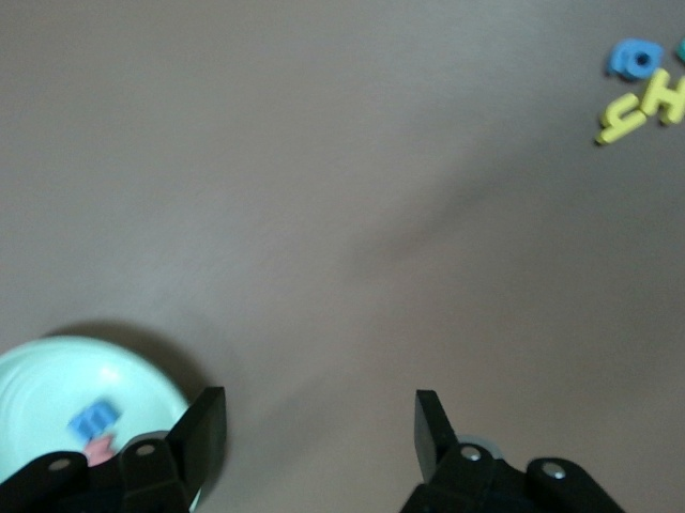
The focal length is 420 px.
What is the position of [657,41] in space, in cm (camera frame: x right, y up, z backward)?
(22.8, 16.1, -30.1)

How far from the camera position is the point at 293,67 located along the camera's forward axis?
304mm

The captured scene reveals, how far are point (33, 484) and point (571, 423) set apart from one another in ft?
1.232

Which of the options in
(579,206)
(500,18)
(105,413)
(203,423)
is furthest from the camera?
(105,413)

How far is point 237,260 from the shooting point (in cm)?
32.8

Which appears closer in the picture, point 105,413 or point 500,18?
point 500,18

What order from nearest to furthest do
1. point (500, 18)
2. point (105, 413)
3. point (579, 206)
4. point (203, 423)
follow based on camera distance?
point (203, 423)
point (500, 18)
point (579, 206)
point (105, 413)

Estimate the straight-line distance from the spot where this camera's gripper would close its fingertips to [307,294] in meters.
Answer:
0.173

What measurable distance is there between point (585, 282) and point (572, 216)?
0.181 feet

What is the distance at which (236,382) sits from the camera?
1.130ft

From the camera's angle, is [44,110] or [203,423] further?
[44,110]

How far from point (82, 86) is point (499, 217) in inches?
13.01

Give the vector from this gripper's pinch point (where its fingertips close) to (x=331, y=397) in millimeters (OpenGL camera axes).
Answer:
(-2, -52, -182)

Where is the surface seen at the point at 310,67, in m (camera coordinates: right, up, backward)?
(-0.026, 0.142, -0.304)

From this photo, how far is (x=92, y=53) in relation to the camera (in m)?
0.303

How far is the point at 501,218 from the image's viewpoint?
12.66 inches

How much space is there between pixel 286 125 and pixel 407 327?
184 mm

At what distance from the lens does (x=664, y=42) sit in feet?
0.989

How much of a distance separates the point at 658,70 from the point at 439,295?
0.745 feet

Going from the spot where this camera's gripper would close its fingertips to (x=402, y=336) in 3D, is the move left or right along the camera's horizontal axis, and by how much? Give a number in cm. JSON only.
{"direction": "right", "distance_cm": 5.7}

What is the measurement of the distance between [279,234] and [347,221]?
0.054 meters

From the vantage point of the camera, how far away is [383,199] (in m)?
0.319

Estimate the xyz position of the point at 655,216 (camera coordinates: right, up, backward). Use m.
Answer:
(0.241, 0.035, -0.320)

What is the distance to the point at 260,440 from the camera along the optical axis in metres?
0.353

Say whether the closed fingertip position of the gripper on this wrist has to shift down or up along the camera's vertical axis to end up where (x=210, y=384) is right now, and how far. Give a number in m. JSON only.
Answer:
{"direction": "down", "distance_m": 0.041}

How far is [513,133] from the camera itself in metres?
0.311
